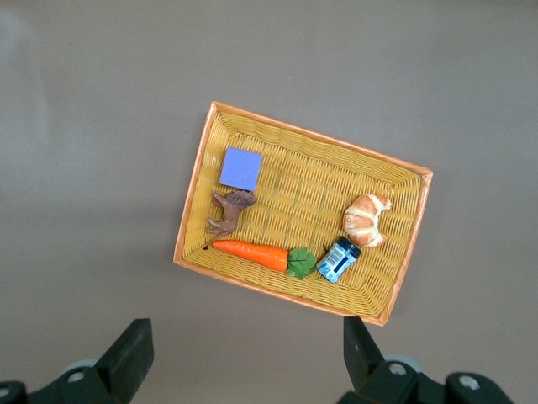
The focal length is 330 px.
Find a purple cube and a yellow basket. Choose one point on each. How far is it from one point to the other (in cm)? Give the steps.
Purple cube: at (241, 164), depth ≈ 52.9 cm
Yellow basket: at (314, 172), depth ≈ 59.2 cm
Offset in the image plane ≈ 12.7 cm
Depth offset = 59.2 - 52.9 = 6.3 cm
Straight-line distance = √(offset in the image plane² + depth offset²) = √(12.7² + 6.3²) = 14.2 cm
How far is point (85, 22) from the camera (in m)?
0.57
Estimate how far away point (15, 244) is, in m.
0.61
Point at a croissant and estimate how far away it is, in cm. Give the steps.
Location: (361, 216)
Opposite edges: (363, 246), (369, 193)
Span in pixels = √((369 - 363)² + (246 - 193)²) = 53 px
Real span ≈ 9.2 cm
Depth = focal length × real span / span in pixels = 330 × 9.2 / 53 = 57.3 cm
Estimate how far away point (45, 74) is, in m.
0.58
